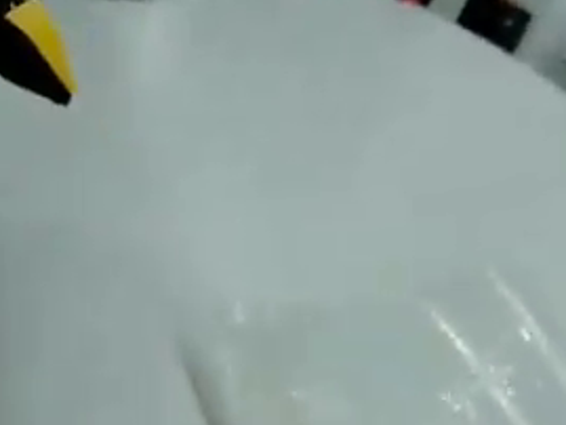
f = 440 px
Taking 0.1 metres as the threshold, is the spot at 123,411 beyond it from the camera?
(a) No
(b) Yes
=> b
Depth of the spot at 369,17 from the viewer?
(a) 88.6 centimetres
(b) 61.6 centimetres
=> a
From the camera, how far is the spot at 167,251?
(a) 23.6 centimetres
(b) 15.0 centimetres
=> a
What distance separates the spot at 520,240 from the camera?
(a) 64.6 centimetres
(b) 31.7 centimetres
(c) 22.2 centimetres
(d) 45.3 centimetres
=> b
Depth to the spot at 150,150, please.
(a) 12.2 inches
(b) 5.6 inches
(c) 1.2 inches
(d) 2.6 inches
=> a
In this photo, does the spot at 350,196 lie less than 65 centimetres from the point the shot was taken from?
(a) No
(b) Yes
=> b
